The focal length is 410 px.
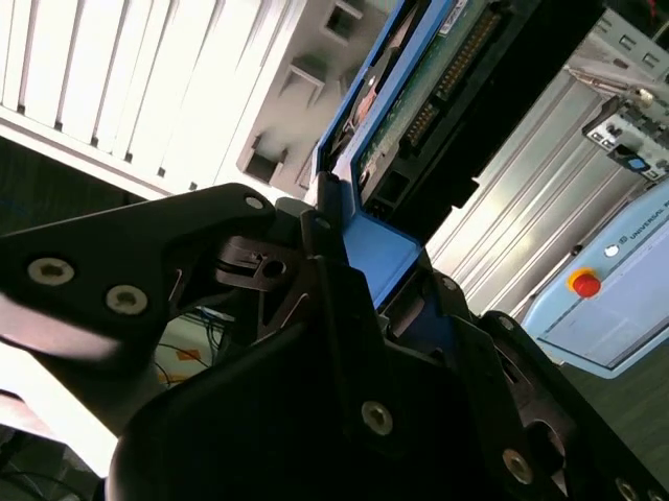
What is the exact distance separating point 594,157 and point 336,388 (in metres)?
0.53

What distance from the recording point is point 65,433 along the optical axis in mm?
70

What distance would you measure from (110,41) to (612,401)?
7.772ft

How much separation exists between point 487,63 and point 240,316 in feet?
4.32

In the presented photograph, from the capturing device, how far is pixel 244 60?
42.8cm

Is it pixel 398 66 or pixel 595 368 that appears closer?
pixel 398 66

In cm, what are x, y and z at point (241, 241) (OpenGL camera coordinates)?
(-2.3, 0.2, -10.3)

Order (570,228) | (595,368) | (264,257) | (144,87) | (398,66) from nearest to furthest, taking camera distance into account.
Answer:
(264,257), (398,66), (144,87), (570,228), (595,368)

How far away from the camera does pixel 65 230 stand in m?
0.07

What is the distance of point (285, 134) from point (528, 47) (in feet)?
1.22

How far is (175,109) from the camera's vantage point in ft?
1.49

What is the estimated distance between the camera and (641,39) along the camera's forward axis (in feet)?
0.86

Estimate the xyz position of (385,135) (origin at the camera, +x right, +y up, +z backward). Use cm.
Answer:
(1.8, 4.0, -14.7)

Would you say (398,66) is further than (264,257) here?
Yes

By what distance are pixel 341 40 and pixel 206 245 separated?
0.34m

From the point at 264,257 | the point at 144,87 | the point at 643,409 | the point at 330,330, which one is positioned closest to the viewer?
the point at 330,330

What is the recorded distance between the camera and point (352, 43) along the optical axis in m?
0.41

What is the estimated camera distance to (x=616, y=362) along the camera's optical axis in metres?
0.62

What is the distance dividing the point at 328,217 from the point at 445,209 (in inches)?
1.53

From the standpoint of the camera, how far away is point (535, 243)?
544mm

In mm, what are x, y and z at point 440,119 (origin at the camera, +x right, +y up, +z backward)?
(31, 38, -121)

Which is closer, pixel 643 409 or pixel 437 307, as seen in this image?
pixel 437 307

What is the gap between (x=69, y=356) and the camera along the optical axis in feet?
0.21
